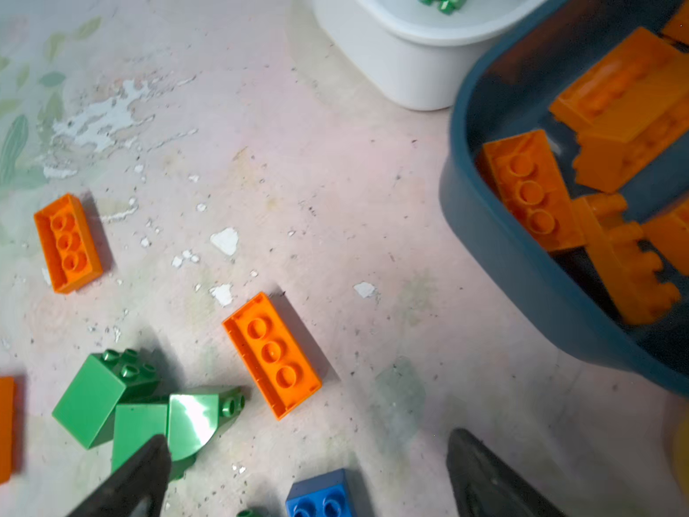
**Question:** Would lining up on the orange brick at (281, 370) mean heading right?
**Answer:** no

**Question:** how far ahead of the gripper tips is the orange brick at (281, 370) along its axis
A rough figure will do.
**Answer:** Around 3 inches forward.

